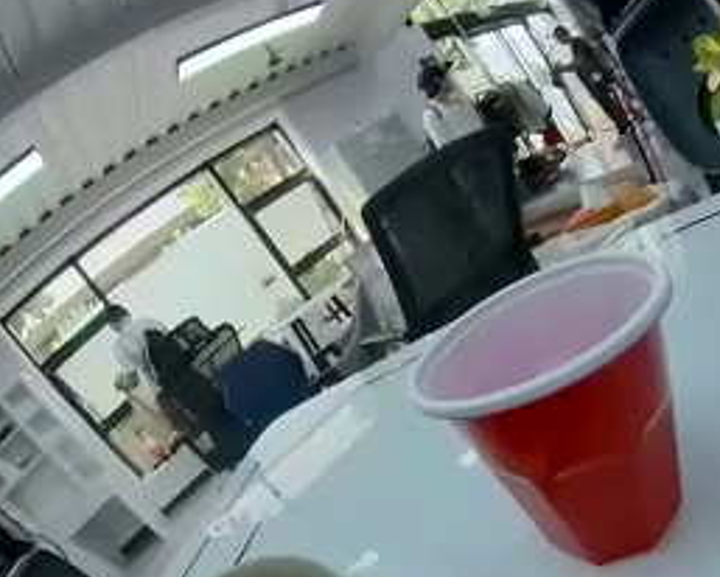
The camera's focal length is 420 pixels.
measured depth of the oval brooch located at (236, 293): Oval brooch not found.
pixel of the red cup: (578, 410)
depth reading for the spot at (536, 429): 0.1 metres.
